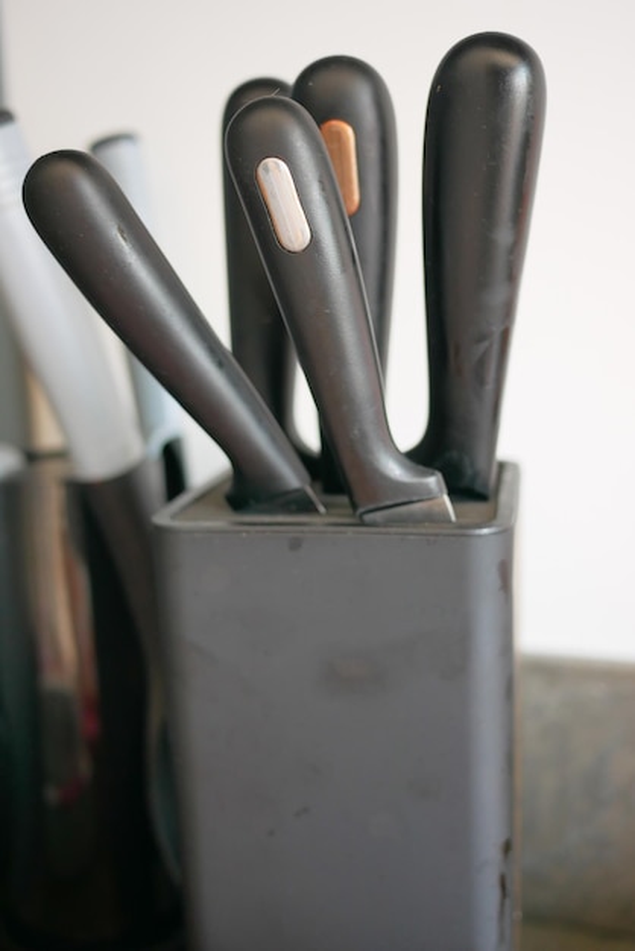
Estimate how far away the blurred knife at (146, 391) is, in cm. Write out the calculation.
Edge pixels: (112, 133), (178, 495)
Physical size across the line of sight ≈ 16.1 cm
Size in pixels = sqrt((178 - 112)^2 + (495 - 133)^2) = 368 px
Focal length ≈ 910 px
Depth = focal length * physical size / size in pixels = 910 * 16.1 / 368 = 39.8 cm
